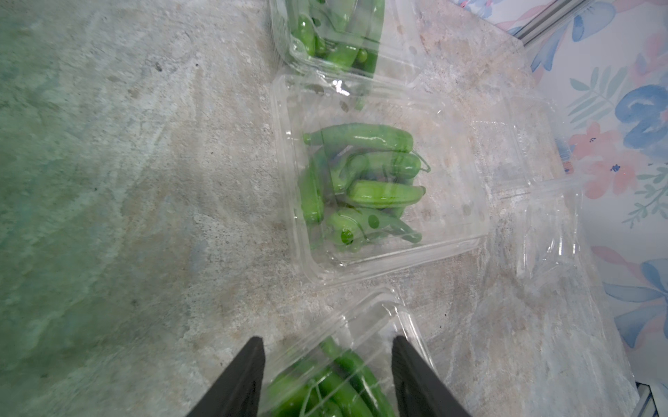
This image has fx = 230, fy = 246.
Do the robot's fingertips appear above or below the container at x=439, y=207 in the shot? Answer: below
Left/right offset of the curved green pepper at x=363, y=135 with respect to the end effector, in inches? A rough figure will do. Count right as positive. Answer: 1
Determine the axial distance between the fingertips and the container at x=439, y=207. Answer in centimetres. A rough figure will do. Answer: 19
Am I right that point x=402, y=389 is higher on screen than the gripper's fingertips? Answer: no
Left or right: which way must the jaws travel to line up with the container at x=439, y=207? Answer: right
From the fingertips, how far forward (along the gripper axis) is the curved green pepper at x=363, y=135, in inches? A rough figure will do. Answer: 5
